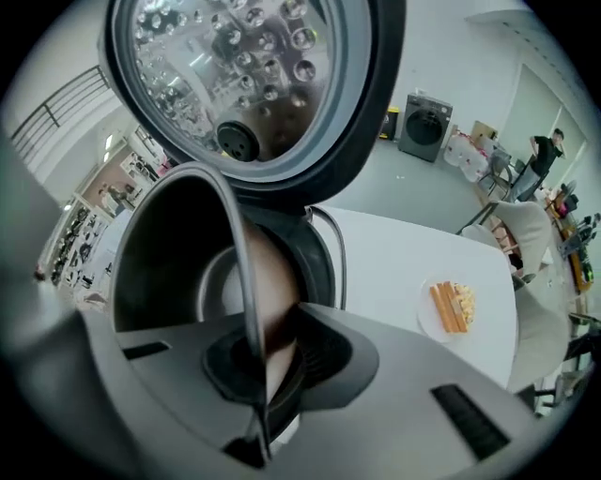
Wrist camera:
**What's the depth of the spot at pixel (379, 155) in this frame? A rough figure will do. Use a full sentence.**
The spot at pixel (379, 155) is at a depth of 68 inches.

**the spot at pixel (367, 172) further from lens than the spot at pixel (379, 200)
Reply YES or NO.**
YES.

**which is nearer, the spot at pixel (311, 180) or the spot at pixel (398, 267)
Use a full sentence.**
Of the spot at pixel (311, 180) and the spot at pixel (398, 267), the one in front from the camera's view is the spot at pixel (311, 180).

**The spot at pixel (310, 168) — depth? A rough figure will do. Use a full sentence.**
The distance from the camera to the spot at pixel (310, 168) is 4 inches.

